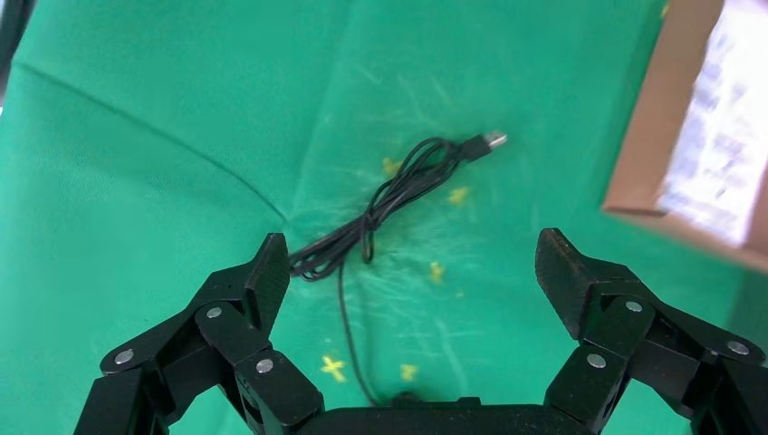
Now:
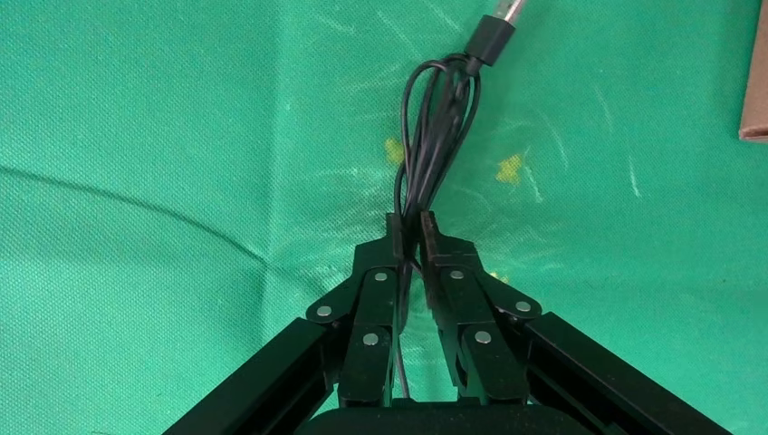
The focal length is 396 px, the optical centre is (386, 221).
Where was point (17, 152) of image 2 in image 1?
[138, 105]
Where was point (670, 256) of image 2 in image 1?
hidden
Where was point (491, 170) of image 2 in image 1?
[446, 194]
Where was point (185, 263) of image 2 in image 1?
[231, 207]
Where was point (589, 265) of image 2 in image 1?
[495, 270]
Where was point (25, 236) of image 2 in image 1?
[127, 163]
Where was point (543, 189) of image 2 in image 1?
[477, 214]
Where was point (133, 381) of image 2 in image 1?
[172, 282]
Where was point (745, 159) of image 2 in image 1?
[603, 224]
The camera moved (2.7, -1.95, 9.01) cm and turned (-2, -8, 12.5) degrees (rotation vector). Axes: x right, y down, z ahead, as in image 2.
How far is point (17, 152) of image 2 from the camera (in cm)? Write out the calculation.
In image 1: (138, 105)
Lens distortion: small
Without the rotation = (138, 105) rotated by (2, 8, -12.5) degrees = (189, 146)
Disparity in x = 189 − 17 = 172 px
Pixels from centre = 189 − 386 = -197 px
Depth = (focal length × move right − pixels from centre × move ahead) / disparity = (396 × 2.7 − (-197) × 9.01) / 172 = (1069.2 − (-1774.97)) / 172 = 2844.17 / 172 = 16.5 cm
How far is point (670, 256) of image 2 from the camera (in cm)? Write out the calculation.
In image 1: hidden, so can't triangulate
Estimated depth ≈ 21.8 cm
